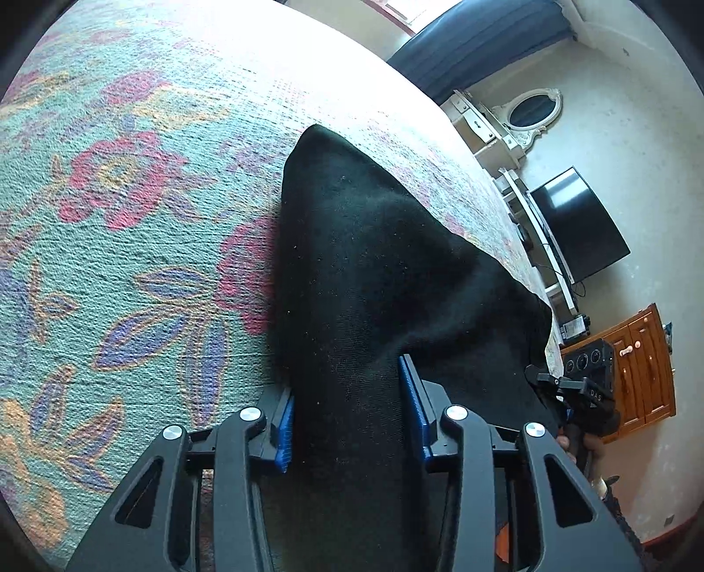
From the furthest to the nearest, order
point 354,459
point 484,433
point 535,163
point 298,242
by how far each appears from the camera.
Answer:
1. point 535,163
2. point 298,242
3. point 354,459
4. point 484,433

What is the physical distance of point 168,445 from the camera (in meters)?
0.052

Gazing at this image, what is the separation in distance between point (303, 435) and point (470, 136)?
253.1cm

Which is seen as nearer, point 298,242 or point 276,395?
point 276,395

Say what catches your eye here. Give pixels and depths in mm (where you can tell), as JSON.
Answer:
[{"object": "oval mirror", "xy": [533, 110]}, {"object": "teal floral bedspread", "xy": [132, 220], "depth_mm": 83}, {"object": "wooden cabinet", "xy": [643, 370]}, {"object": "black TV", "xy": [572, 225], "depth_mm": 1301}]

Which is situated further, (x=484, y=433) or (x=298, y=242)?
(x=298, y=242)

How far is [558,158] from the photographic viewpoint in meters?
1.562

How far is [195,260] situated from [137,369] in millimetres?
51

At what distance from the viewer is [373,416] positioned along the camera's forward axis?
0.097 metres

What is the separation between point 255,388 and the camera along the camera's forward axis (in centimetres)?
9.5

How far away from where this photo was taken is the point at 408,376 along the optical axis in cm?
10.4

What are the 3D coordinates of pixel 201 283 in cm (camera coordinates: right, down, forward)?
(-6.2, -0.3, 9.7)

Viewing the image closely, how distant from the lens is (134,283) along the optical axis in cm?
7.7

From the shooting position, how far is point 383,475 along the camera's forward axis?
89mm

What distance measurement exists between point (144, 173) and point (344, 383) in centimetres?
13.4

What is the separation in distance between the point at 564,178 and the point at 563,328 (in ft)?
3.565

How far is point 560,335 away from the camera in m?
1.323

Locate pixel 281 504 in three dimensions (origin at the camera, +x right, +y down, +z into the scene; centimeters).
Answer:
(-2.7, 8.1, 7.6)
